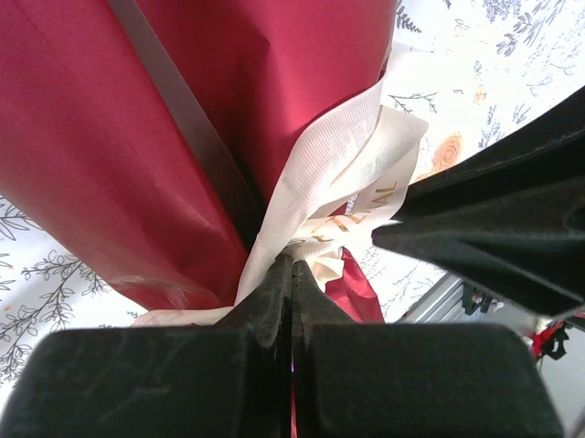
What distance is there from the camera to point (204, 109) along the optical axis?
0.128 m

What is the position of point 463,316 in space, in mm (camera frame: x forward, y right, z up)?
(473, 233, -129)

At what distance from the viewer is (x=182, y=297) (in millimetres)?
125

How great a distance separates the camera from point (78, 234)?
0.105 meters

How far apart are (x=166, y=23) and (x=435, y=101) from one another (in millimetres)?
199

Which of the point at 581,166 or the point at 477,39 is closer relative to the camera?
the point at 581,166

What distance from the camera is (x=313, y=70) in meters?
0.111

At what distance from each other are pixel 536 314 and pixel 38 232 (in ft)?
0.655

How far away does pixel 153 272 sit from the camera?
0.373 feet

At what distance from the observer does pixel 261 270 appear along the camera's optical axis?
0.410 feet

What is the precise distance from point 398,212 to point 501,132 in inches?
9.31

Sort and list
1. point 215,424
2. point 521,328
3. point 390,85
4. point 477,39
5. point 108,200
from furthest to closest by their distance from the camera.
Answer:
point 521,328, point 477,39, point 390,85, point 108,200, point 215,424

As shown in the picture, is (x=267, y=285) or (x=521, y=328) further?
(x=521, y=328)

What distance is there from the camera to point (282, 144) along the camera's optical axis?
0.119 meters

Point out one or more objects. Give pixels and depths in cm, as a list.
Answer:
- ribbon (334, 173): 12.0 cm
- paper (119, 137): 9.5 cm

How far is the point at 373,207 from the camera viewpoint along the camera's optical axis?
0.478 feet

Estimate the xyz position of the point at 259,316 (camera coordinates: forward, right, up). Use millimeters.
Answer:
(86, -7, -23)

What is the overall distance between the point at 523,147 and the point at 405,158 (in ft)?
0.134
